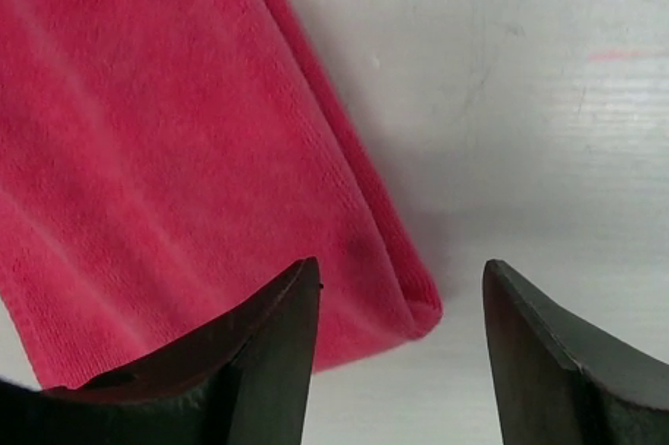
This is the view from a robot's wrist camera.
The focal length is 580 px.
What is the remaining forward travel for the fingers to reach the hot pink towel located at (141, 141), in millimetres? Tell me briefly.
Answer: The hot pink towel is 48 millimeters ahead.
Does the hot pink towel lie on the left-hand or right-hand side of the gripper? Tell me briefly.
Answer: Confirmed: left.
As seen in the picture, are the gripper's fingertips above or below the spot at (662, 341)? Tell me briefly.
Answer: The gripper's fingertips appear above the spot at (662, 341) in the picture.
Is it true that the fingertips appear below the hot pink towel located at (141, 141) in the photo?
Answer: Yes.
